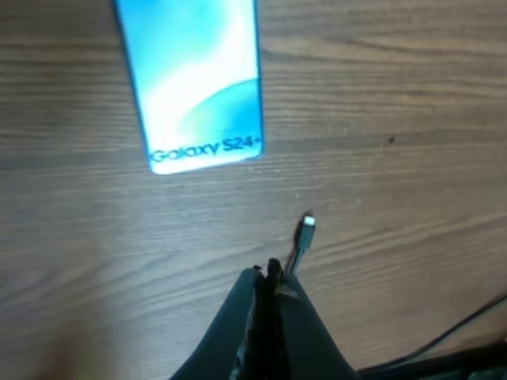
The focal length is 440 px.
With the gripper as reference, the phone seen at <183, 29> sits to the left.
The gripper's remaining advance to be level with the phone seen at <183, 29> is 17.2cm.
